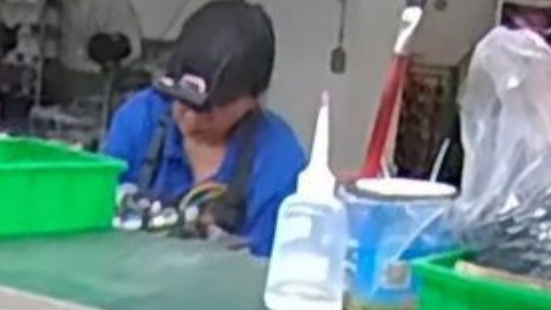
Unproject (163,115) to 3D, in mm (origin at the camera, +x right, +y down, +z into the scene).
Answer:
(-200, -71, 2244)

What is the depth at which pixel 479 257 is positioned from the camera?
95.7 centimetres

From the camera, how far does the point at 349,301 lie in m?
1.041

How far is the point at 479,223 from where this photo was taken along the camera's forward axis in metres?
0.990

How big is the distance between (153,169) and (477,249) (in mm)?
1347

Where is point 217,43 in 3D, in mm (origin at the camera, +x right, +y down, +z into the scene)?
(-96, -186, 2085)

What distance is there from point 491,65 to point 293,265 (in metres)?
0.265

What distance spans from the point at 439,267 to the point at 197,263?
1.166 feet

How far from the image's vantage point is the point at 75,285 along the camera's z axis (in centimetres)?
101.8

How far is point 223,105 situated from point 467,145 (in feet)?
3.764

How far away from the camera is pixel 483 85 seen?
3.081 feet

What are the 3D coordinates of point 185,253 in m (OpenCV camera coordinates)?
(-0.090, 0.098, 1.244)

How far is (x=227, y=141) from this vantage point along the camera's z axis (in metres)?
2.183

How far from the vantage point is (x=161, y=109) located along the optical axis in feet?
7.379

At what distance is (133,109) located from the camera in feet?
7.577

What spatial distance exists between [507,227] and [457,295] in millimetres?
71

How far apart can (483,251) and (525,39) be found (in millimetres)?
164

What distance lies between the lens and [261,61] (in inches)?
82.71
